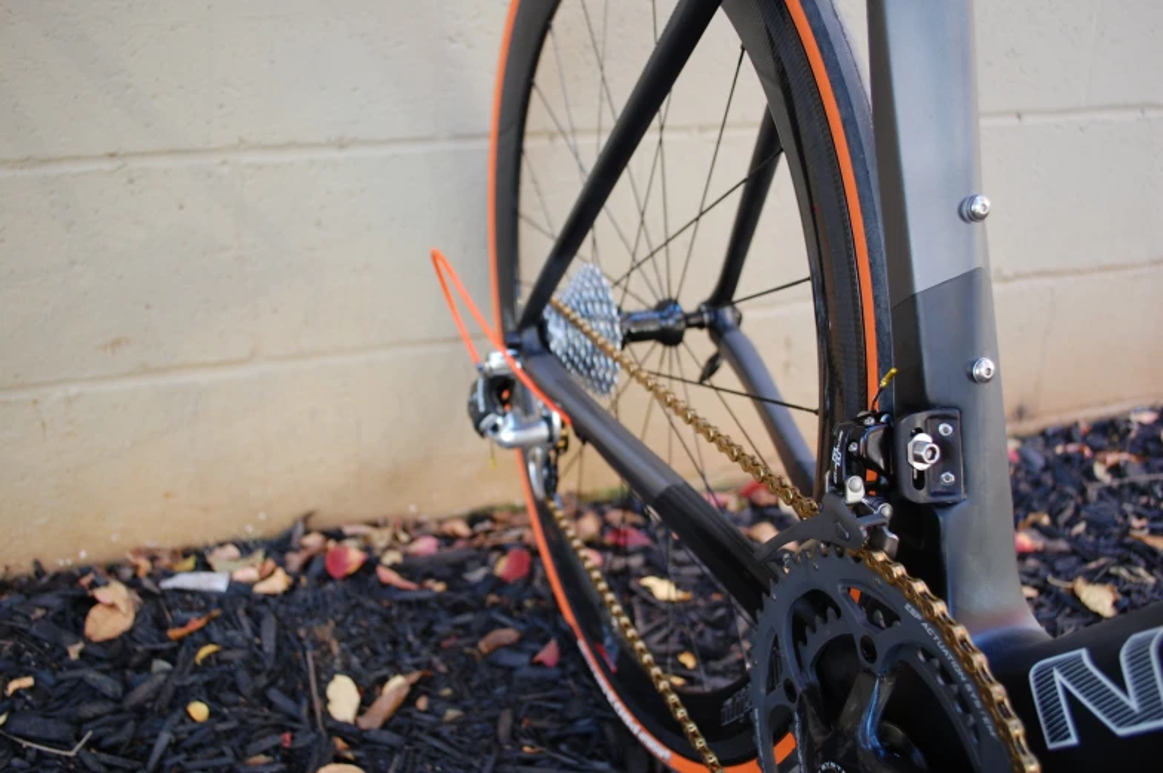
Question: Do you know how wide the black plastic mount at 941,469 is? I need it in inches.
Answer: roughly 1.4 in

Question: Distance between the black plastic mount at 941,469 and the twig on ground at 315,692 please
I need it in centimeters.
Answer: It's about 58.7 cm.

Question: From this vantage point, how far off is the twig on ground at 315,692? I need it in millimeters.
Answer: The twig on ground at 315,692 sits about 1051 mm away.

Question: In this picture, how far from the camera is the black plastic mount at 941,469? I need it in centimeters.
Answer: 67.2 cm from the camera.

